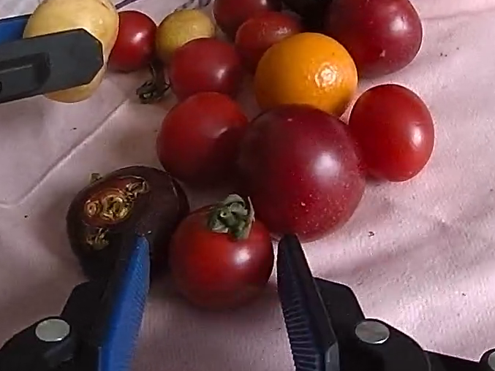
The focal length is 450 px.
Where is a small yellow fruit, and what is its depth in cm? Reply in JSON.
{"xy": [184, 31], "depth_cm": 19.3}
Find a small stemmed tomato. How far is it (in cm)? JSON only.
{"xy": [221, 257], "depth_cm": 11.0}
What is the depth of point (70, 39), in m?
0.14
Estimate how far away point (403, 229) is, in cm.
12.8
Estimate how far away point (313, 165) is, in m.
0.12
